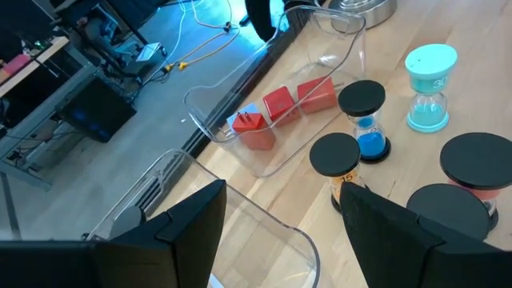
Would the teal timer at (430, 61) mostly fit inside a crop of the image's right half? yes
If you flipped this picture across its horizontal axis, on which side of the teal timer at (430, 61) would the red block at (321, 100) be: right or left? left
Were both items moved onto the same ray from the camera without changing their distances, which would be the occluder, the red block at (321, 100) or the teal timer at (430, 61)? the teal timer
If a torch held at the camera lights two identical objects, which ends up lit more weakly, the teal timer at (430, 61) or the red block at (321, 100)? the red block
